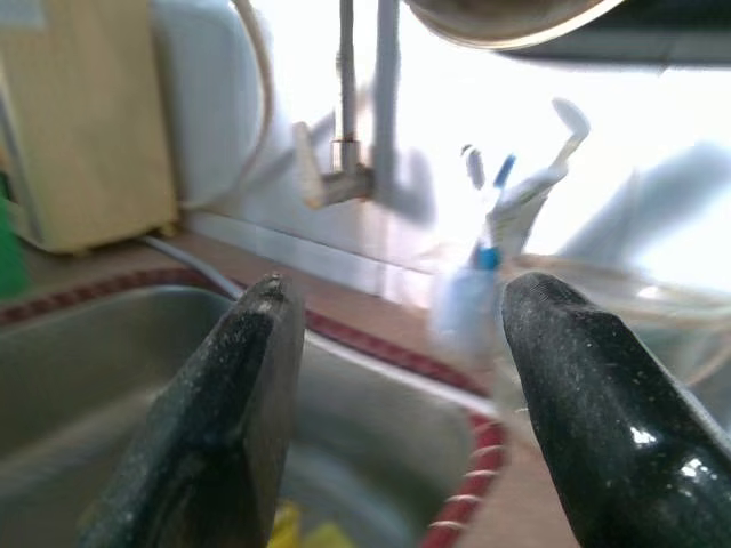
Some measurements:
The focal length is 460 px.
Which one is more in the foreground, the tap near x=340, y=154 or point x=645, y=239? It looks like point x=645, y=239 is nearer.
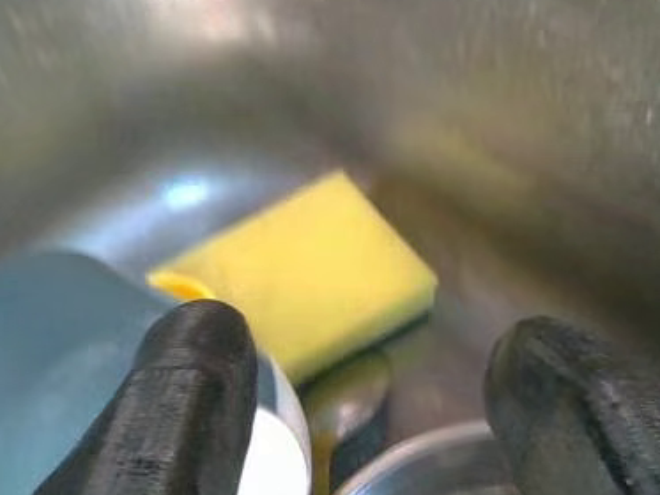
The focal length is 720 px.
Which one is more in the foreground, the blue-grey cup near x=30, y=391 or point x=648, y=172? It looks like the blue-grey cup near x=30, y=391 is nearer.
